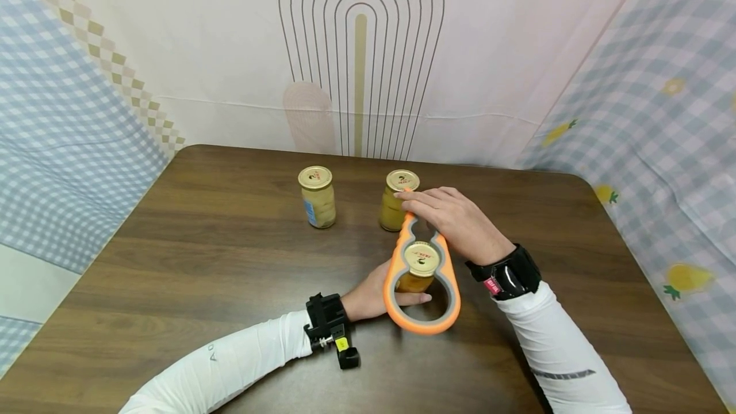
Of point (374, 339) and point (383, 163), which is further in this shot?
point (383, 163)

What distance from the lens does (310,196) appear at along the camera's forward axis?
0.468 m

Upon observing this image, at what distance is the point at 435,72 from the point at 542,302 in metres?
0.426

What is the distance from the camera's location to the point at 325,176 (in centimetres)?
44.9

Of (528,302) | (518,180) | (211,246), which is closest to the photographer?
(528,302)

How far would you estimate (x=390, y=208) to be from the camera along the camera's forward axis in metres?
0.493

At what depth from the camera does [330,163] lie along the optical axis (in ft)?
2.165

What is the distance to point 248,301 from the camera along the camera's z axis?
45.1 cm

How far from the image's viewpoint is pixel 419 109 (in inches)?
21.63

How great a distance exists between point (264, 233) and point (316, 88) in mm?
322

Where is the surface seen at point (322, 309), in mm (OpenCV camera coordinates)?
(-61, 160, 387)

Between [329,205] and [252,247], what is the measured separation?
16.9 cm

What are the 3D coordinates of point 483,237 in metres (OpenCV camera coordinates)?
(0.152, 0.043, 0.353)

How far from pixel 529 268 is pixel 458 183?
1.151 ft

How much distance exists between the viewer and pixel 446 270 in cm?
33.3

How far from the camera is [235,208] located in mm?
567

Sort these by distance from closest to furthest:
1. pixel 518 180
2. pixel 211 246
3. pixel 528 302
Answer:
pixel 528 302 → pixel 211 246 → pixel 518 180

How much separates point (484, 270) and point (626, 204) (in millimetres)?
442

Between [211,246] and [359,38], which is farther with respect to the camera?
[211,246]

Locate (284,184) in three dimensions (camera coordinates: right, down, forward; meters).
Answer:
(-0.182, -0.058, 0.614)

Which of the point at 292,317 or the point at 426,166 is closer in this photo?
the point at 292,317

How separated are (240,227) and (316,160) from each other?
25.0 cm

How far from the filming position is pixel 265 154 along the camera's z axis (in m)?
0.671
